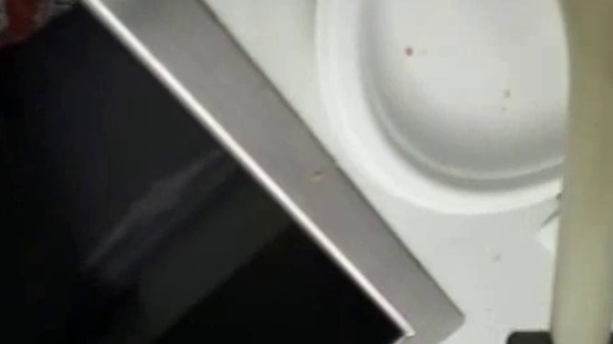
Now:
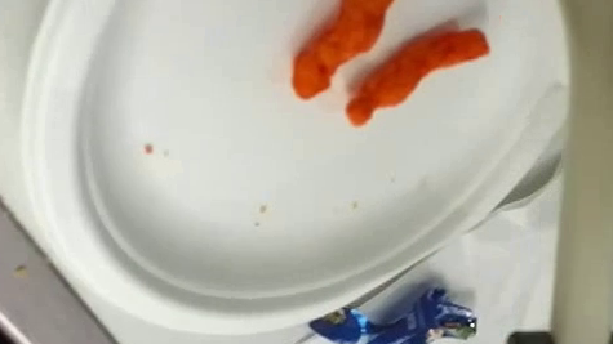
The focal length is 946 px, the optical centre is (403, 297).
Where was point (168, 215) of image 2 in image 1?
[429, 110]
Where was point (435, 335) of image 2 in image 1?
out of view
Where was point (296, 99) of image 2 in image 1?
out of view
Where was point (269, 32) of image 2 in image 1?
out of view
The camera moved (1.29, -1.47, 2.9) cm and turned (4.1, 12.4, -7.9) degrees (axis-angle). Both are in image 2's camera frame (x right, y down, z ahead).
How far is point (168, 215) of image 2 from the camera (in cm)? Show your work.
Match in image 1: (429, 110)
Lens distortion: small
Without the rotation = (429, 110) rotated by (-4.1, -12.4, 7.9) degrees = (245, 168)
Shift in x = 245 - 168 = 77 px
Pixels from centre = 245 - 403 = -158 px
Depth = (focal length * move right - pixels from centre * move ahead) / shift = (946 * 1.29 - (-158) * 2.9) / 77 = (1220.34 - (-458.2)) / 77 = 1678.54 / 77 = 21.8 cm
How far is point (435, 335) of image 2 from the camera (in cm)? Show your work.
Match in image 1: out of view, so can't triangulate
Depth by eye ~ 32.6 cm
